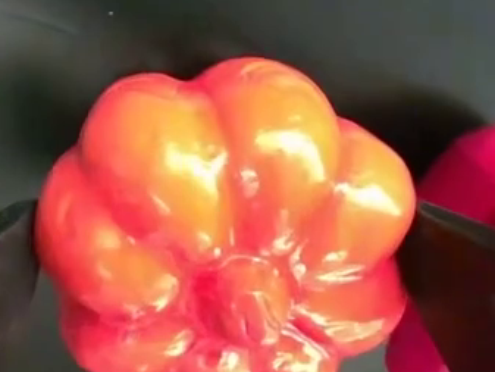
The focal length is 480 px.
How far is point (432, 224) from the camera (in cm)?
9.0
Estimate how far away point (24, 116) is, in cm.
12.4
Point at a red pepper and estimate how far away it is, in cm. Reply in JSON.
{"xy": [226, 200], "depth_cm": 8.1}
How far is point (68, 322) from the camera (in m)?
0.09
